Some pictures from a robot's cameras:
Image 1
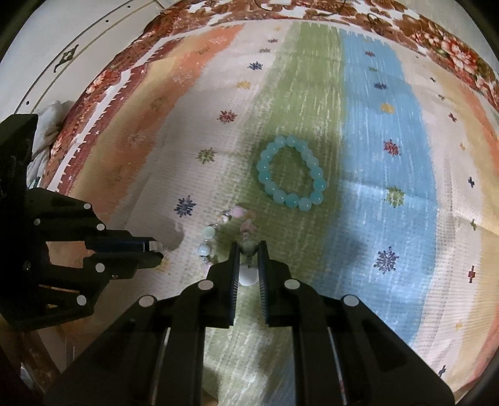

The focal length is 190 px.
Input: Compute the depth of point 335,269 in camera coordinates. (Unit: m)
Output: 0.134 metres
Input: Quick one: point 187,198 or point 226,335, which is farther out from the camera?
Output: point 187,198
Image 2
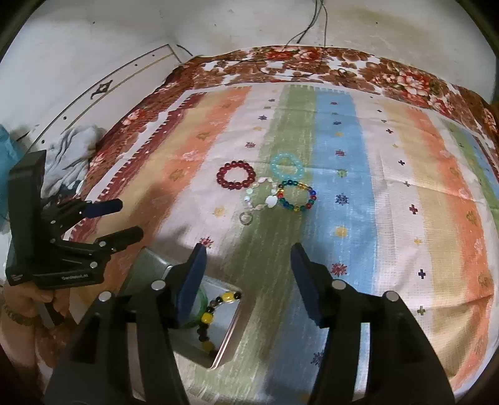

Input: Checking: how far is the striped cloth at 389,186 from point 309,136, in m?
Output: 0.206 metres
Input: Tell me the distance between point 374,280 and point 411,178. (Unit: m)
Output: 0.231 metres
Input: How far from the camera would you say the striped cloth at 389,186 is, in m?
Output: 0.278 metres
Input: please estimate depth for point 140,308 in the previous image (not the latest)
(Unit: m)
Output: 0.060 metres
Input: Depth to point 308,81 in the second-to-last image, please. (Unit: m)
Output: 0.209 metres
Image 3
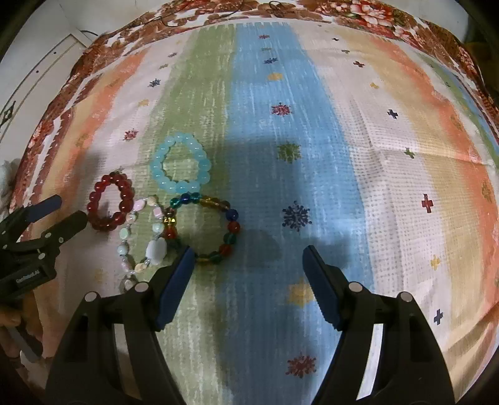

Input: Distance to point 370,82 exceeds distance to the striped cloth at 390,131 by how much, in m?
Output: 0.031 metres
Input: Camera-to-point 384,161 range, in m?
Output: 0.150 metres
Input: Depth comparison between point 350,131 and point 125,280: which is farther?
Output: point 350,131
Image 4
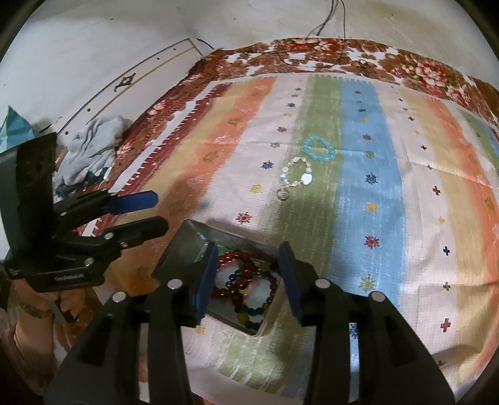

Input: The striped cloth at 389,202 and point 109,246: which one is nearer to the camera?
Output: point 109,246
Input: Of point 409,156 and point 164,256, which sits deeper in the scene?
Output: point 409,156
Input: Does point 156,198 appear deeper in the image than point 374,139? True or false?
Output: false
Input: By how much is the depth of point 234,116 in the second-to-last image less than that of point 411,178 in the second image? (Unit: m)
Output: 0.087 metres
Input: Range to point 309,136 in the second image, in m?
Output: 0.394 metres
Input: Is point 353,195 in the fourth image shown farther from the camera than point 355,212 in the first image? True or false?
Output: true
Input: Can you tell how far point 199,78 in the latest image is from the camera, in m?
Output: 0.786 metres
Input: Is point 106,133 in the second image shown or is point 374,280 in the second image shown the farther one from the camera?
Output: point 106,133 in the second image shown
